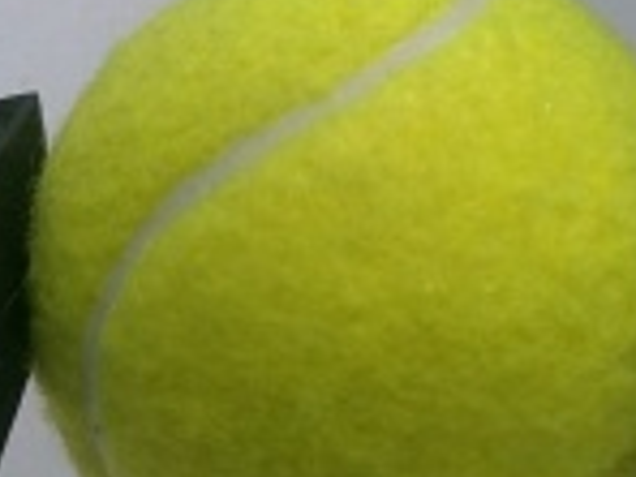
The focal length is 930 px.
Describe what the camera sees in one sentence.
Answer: A close-up of a fuzzy yellow-green tennis ball with a pale curved seam, next to a dark gripper finger at the left edge, against a plain light grey background.
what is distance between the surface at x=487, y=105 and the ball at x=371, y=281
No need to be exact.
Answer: Approximately 18 mm
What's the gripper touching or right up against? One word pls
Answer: Ball
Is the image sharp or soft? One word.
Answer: Soft
